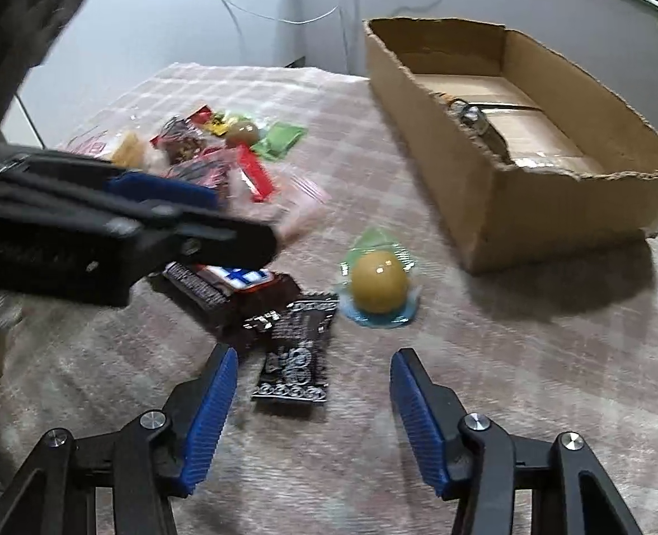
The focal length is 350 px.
* **est. distance the spot at pixel column 57, row 244 to the small black snack packet near column 295, row 361:** 9 cm
* **the spot at pixel column 154, row 56 ↔ the spot at pixel column 84, row 117 distance:** 14 cm
* **camera range gap the spot at pixel column 84, row 117 over the spot at pixel column 436, row 304:** 19 cm
* **the small black snack packet near column 295, row 361/the spot at pixel column 91, row 231 farther from lens:** The small black snack packet near column 295, row 361
* **distance from camera to the spot at pixel column 185, row 330:** 15 cm
